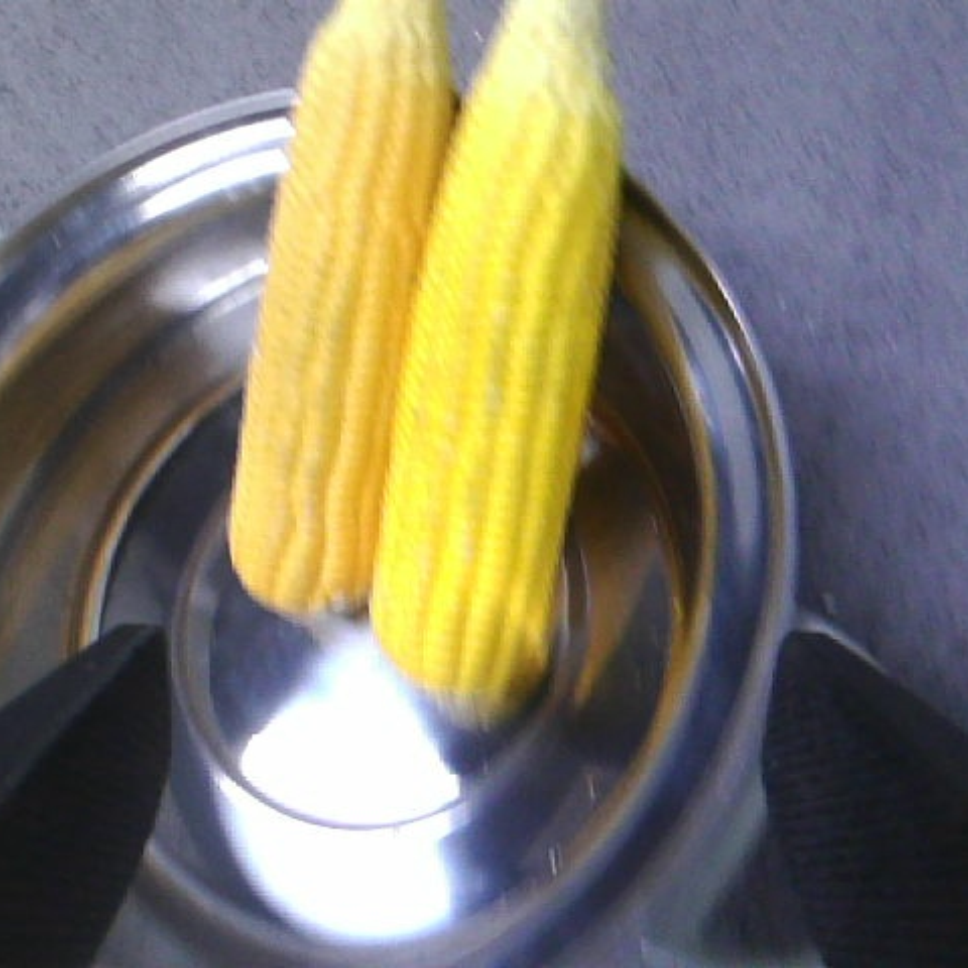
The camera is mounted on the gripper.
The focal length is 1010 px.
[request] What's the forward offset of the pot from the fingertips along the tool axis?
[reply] 0.174 m
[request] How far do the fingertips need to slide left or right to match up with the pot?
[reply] 0.130 m to the left
